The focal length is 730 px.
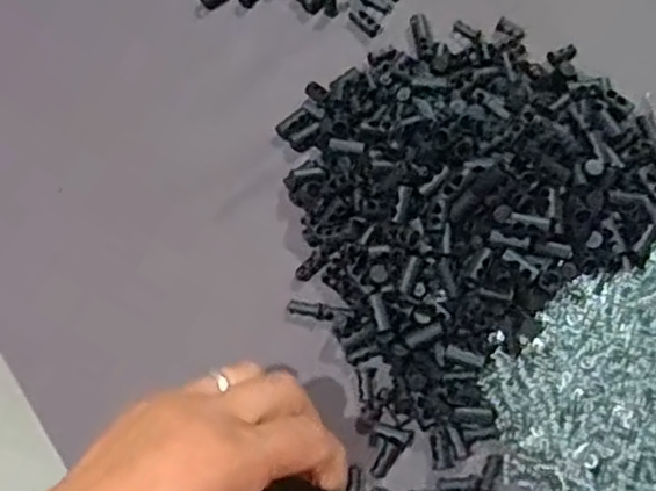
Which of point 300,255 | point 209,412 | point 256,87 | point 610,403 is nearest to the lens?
point 209,412

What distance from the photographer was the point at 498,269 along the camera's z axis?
0.34 m

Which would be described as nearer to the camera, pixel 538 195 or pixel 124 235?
pixel 538 195

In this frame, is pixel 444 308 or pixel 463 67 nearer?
pixel 444 308

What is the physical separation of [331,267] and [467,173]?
0.08 m

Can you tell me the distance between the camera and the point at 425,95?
1.228ft

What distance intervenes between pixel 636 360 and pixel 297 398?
0.487 ft

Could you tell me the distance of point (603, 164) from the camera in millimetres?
371

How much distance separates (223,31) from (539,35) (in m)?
0.19

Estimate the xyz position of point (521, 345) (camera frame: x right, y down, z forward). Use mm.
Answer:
(89, 46, 338)

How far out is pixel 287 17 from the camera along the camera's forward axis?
43.3cm

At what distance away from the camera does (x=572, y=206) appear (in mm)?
357

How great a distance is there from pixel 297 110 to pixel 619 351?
0.668ft

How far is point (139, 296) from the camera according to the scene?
1.262 feet

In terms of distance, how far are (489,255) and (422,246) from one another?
3.1 centimetres

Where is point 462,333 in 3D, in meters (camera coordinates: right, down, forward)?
(0.063, 0.041, 0.346)

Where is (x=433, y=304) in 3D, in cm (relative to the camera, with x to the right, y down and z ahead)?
(5.0, 2.8, 34.5)

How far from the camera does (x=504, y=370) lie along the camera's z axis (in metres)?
0.34

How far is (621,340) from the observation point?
327mm

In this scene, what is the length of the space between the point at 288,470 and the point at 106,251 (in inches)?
6.81

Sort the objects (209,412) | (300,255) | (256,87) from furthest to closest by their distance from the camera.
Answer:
1. (256,87)
2. (300,255)
3. (209,412)

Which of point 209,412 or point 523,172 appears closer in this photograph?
point 209,412

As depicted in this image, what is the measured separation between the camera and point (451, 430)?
0.34 metres
